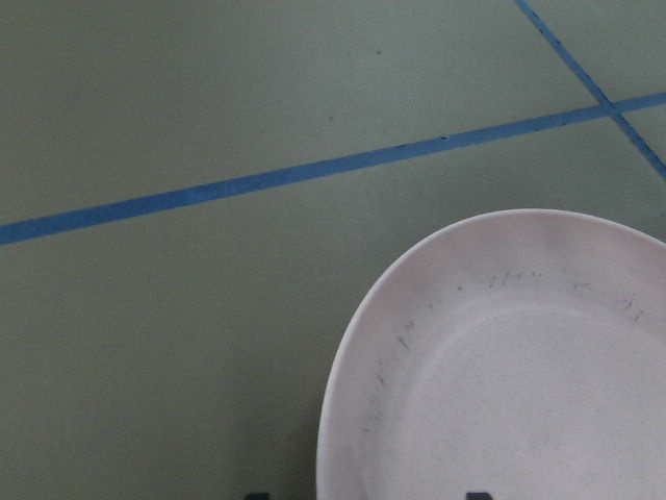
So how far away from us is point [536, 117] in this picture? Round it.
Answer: 31 cm
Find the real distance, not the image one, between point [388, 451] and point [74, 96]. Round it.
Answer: 23 cm
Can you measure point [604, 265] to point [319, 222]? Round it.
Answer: 14 cm
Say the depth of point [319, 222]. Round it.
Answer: 24 cm
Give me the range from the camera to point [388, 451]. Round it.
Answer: 18 cm
